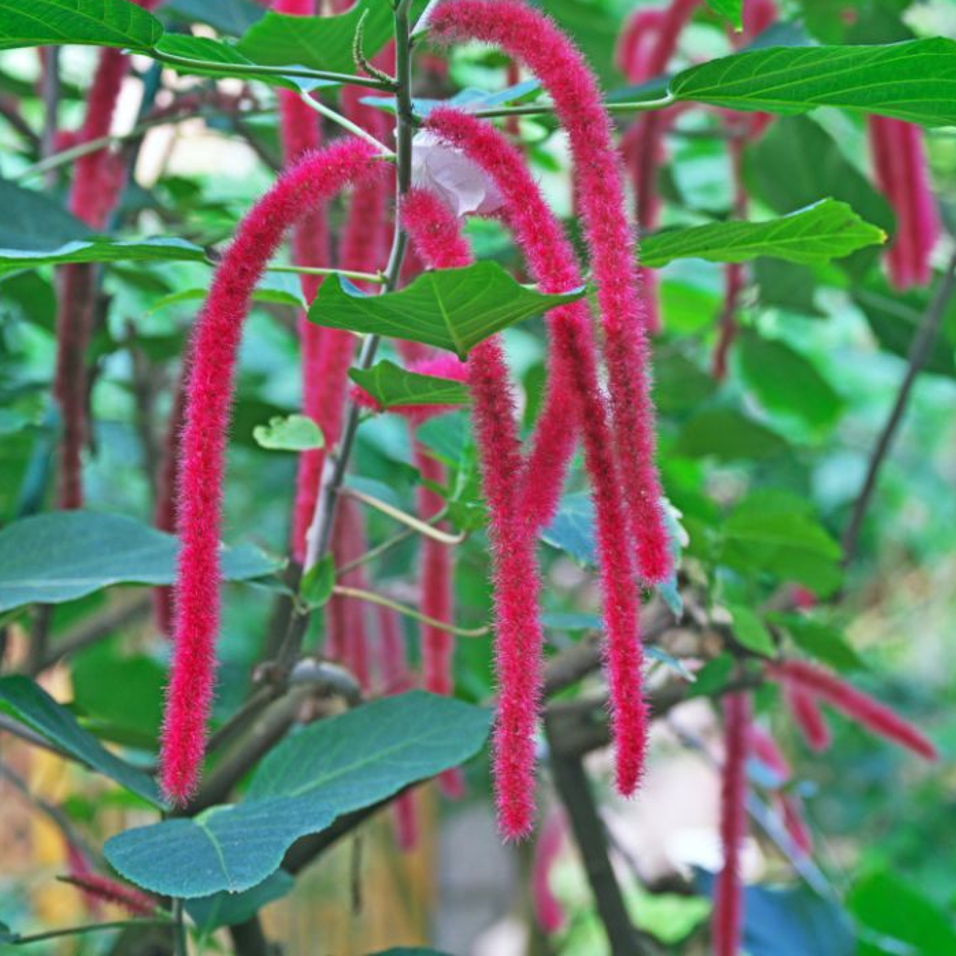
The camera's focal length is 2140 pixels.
Question: Depth to the drooping flower tassel located at <588, 418>, please. (Unit: inches) Answer in a sentence.
Answer: The camera is 31.1 inches from the drooping flower tassel located at <588, 418>.

Question: What's the z-distance of the green leaf located at <867, 88> from the camera in inches? Tell me briefly.
Answer: Maybe 33.8 inches.

